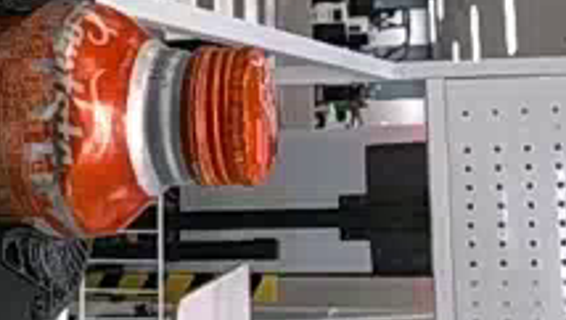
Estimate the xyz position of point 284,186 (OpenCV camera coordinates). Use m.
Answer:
(0.007, 0.096, 2.163)

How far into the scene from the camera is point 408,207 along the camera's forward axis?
1.39 metres

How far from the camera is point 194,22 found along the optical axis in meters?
0.34

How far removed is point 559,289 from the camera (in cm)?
47.9

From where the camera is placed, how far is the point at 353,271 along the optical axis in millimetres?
2122

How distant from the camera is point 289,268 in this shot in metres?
2.16

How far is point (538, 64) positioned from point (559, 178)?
99 mm

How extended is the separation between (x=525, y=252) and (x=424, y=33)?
23.775 ft

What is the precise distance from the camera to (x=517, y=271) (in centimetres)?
48.4

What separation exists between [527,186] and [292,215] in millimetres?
946

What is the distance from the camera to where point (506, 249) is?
1.595 feet

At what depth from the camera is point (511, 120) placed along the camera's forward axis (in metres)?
0.49

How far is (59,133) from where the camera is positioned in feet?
0.42

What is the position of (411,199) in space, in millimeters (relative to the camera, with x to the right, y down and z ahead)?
(316, 96, 1412)

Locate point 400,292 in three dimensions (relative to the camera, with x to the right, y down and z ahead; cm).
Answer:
(42.6, 47.5, 209.6)

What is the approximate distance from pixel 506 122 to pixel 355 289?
67.58 inches

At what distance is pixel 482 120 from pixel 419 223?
92.9 centimetres
